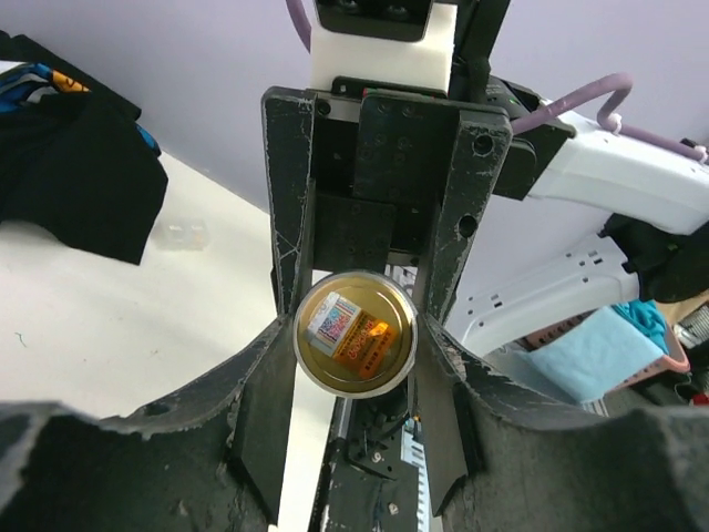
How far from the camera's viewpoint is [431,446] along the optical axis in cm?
11.2

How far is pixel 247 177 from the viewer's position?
0.745 meters

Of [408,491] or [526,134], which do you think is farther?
[408,491]

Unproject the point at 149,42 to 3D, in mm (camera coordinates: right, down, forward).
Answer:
(-313, -328, 630)

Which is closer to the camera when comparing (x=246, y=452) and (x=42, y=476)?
(x=42, y=476)

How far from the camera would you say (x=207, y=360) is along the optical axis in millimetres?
461

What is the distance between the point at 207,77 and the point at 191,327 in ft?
1.301

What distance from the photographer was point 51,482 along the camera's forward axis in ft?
0.115

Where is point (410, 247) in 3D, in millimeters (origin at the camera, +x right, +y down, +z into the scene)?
(25, -9, 224)

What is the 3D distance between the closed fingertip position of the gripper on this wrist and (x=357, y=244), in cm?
7.2

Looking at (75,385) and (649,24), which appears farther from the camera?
(649,24)

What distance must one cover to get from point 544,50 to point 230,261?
1.670 feet

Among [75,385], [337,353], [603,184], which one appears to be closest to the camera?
[337,353]

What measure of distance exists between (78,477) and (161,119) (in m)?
0.770

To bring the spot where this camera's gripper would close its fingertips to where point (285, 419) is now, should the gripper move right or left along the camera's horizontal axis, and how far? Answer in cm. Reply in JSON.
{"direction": "left", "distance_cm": 1.9}

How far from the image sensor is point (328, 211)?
8.03 inches

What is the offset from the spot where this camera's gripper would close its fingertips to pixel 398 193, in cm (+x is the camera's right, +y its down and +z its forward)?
(1.9, -5.1, 4.5)

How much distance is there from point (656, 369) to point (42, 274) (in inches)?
38.41

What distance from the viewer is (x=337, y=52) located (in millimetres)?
175

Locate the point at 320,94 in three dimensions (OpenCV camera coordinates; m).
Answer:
(-0.017, -0.070, 0.176)

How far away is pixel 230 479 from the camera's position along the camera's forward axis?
71mm

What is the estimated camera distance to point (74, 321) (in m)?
0.409

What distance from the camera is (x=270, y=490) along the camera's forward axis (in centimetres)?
10.2

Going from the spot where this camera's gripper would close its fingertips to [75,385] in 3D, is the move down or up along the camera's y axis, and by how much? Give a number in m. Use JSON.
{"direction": "down", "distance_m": 0.086}

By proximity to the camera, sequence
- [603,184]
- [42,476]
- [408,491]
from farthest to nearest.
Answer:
[408,491]
[603,184]
[42,476]

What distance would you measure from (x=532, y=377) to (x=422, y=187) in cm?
69.5

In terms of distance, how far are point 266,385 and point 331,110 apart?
0.122m
